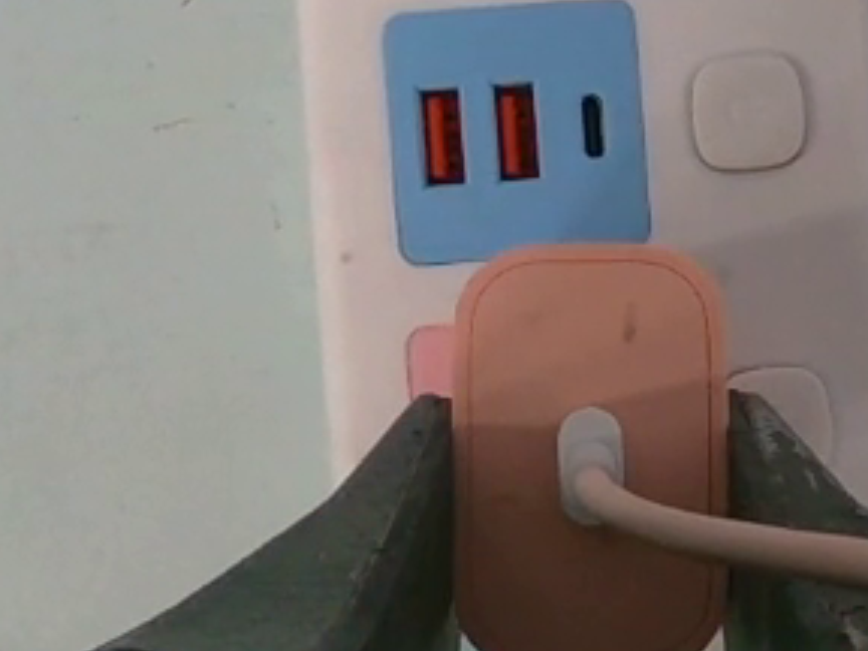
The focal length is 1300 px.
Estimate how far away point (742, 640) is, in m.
0.131
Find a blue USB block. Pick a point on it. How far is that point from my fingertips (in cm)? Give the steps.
Where the fingertips would meet: pixel (594, 423), depth ≈ 14.9 cm
Blue USB block: pixel (510, 79), depth ≈ 17.4 cm
Forward = object depth - fingertip depth = 17.4 - 14.9 = 2.5 cm
Right of the fingertips ≈ -1.1 cm
Down from the fingertips ≈ -4.3 cm
Straight-line distance = √(forward² + right² + down²) = √(2.5² + (-1.1)² + (-4.3)²) = 5.1 cm
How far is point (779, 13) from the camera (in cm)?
17.6
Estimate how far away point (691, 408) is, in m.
0.128
